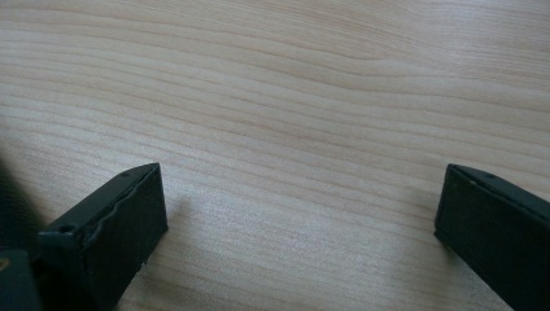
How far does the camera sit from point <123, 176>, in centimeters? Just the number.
7.2
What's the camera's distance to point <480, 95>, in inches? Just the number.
4.7
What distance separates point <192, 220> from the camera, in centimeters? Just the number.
9.6
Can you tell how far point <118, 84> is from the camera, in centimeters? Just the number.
12.3
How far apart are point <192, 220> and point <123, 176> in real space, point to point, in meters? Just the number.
0.031
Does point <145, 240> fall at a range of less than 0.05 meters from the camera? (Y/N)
N
